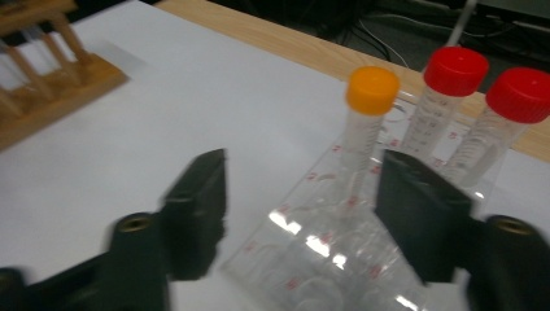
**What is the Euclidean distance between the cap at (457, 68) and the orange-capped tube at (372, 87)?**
33mm.

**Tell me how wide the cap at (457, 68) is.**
20mm.

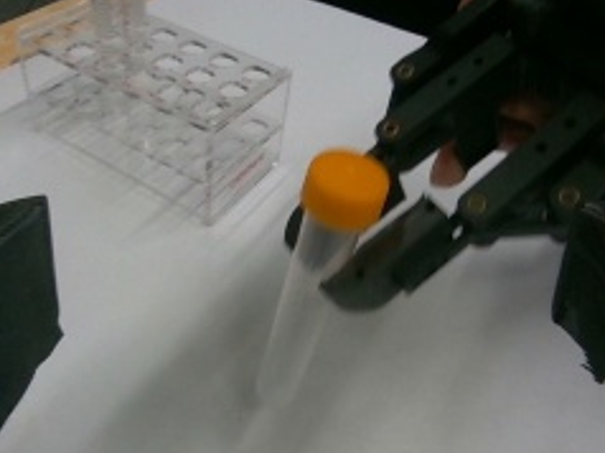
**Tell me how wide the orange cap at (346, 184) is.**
20mm.

